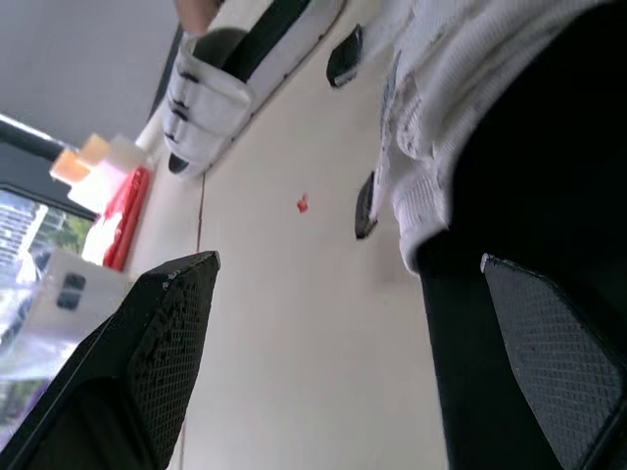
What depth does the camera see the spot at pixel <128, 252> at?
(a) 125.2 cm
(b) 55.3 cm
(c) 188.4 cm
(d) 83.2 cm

b

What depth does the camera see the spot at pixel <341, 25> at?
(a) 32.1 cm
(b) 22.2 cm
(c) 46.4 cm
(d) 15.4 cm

a

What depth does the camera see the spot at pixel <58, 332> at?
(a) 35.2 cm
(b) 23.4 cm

a

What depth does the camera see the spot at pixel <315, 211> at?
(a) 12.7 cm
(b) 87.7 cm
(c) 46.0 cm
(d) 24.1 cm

d

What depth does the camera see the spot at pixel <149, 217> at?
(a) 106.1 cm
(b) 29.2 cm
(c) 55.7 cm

c

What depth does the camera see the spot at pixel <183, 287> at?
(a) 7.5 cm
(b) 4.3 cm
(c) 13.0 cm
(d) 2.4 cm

a

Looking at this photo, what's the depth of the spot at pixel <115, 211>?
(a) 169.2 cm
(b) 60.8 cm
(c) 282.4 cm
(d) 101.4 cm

b

